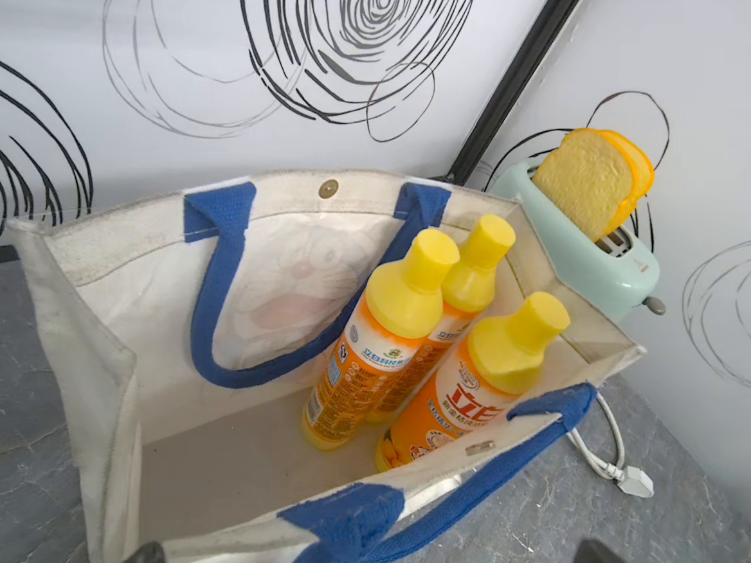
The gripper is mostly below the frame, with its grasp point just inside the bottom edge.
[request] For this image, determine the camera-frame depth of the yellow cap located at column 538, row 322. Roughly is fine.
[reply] Roughly 256 mm from the viewpoint.
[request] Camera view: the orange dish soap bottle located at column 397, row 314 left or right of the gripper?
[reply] Easy: right.
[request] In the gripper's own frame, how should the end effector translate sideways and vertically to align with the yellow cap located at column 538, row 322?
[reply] To line the gripper up with the yellow cap located at column 538, row 322 in its own frame, it should move 101 mm right and 33 mm down.
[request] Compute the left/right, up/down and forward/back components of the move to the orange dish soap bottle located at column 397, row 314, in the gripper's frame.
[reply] The hand-frame displacement from the fingertips to the orange dish soap bottle located at column 397, row 314 is 18 mm right, 36 mm down and 179 mm forward.
